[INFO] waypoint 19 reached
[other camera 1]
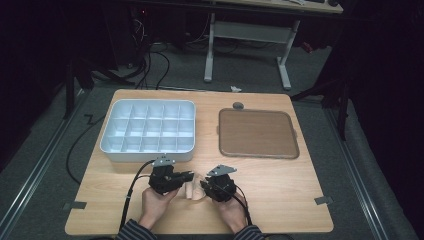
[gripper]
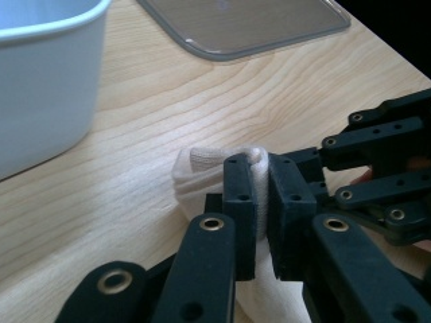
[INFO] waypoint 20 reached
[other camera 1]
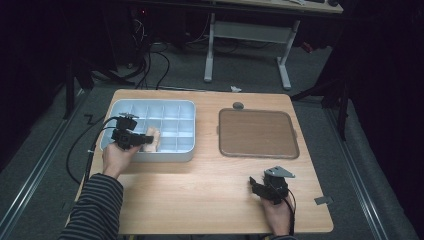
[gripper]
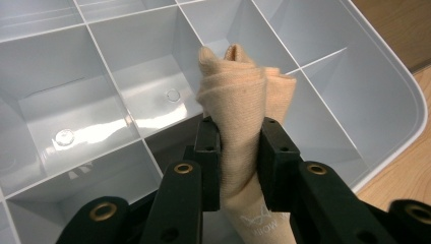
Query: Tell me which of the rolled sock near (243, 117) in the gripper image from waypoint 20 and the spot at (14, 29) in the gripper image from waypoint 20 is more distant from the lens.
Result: spot at (14, 29) in the gripper image from waypoint 20
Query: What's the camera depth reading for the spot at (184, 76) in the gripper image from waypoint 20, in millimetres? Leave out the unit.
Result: 197
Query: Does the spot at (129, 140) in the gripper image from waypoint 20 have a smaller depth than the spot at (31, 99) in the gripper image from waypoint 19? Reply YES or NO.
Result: NO
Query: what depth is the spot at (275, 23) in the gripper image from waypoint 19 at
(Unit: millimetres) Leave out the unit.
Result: 324
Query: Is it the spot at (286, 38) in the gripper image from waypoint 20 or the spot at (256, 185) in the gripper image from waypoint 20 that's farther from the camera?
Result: spot at (286, 38) in the gripper image from waypoint 20
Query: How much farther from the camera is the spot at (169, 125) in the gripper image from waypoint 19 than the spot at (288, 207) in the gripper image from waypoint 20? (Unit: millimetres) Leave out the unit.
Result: 111
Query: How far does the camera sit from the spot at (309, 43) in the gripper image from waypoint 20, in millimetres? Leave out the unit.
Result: 214
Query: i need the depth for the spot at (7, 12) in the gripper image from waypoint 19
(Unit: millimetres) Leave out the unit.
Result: 151
